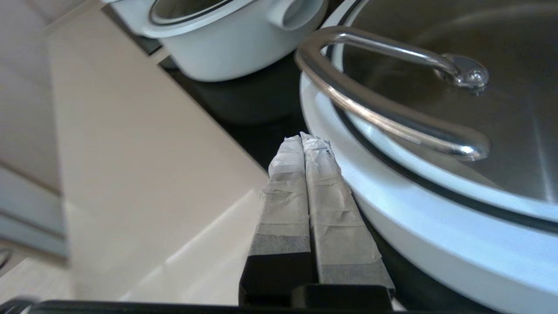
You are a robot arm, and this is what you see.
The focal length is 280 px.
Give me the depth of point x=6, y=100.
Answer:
approx. 1172 mm
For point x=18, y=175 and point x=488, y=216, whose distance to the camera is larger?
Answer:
point x=18, y=175
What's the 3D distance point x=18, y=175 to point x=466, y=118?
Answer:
approx. 1764 mm
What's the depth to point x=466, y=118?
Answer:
approx. 266 mm
